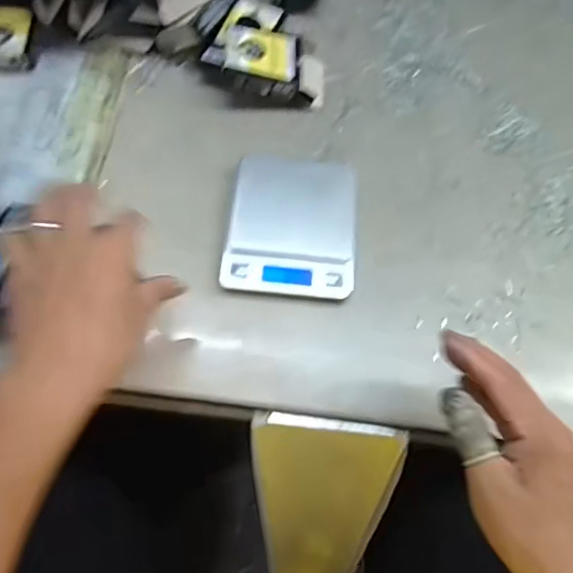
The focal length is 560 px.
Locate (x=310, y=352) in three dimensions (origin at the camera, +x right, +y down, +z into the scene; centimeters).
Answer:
(1.9, 5.3, 43.5)

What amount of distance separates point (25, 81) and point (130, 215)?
270 mm

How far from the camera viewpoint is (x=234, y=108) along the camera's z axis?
539 millimetres

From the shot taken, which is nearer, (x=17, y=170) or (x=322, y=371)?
(x=322, y=371)

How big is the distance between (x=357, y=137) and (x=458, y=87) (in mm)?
122

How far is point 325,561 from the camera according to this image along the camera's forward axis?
0.463 m

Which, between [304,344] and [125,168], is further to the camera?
[125,168]

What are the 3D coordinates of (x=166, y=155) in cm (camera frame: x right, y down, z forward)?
(-10.9, -11.8, 51.1)

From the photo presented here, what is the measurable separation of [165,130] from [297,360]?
0.830ft

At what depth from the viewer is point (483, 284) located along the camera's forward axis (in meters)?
0.469

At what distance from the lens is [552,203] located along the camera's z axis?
51.6 cm

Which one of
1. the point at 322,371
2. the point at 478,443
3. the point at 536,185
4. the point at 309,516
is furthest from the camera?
the point at 536,185

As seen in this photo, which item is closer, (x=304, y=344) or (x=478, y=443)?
(x=478, y=443)

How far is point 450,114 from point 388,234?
0.513 ft

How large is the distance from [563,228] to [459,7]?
0.916ft

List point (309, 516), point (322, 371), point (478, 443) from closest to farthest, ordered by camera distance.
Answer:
point (478, 443) → point (322, 371) → point (309, 516)

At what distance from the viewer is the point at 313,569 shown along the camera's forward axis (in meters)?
0.460

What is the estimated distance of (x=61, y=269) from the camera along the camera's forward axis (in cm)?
31.1

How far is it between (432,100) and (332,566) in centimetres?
44.4

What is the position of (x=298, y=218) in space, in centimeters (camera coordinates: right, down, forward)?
(1.0, -5.6, 46.9)

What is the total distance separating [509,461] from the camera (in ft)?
1.015

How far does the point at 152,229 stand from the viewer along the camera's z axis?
463 millimetres

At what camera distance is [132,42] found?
563 mm
